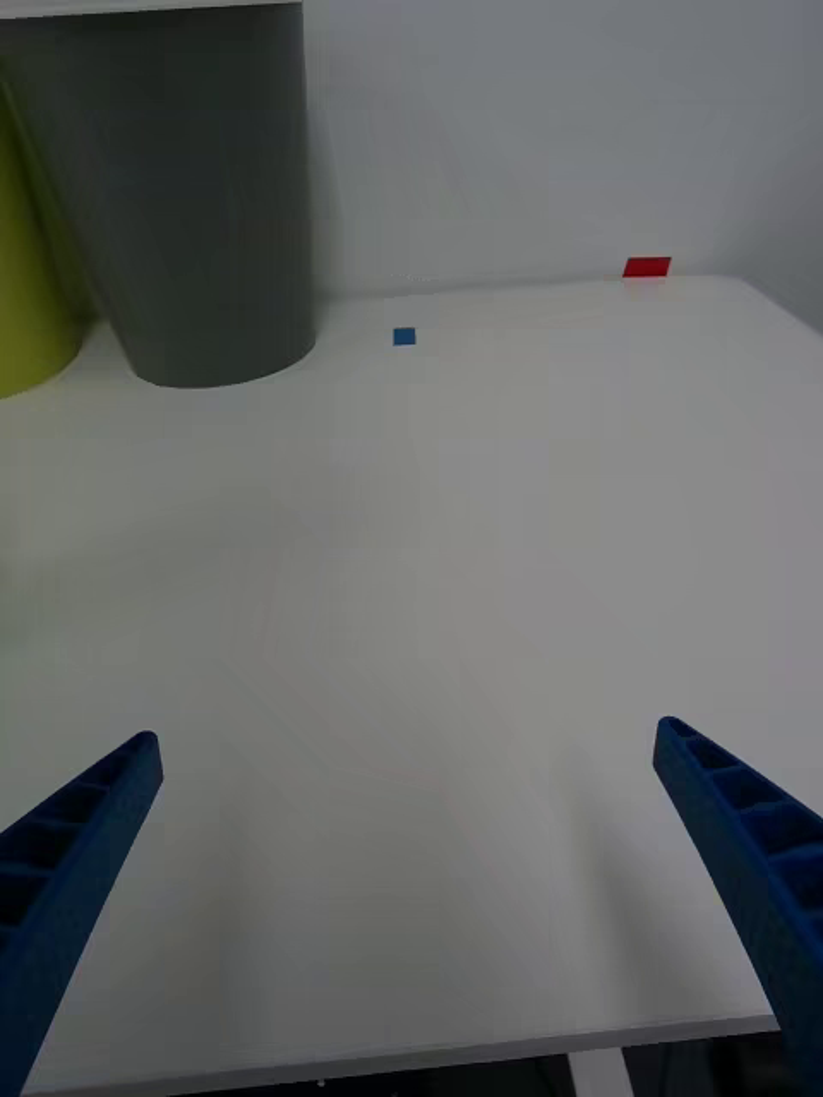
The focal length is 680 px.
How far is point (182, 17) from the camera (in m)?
0.358
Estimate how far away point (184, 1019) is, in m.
0.189
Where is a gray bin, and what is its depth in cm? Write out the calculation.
Pixel: (196, 191)
Opposite edges: (57, 201), (309, 191)
Apparent size = sqrt((309 - 57)^2 + (201 - 191)^2) = 252 px
Physical size: about 16.9 cm
Depth = focal length * physical size / apparent size = 680 * 16.9 / 252 = 45.6 cm
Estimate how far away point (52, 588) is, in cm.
33.8
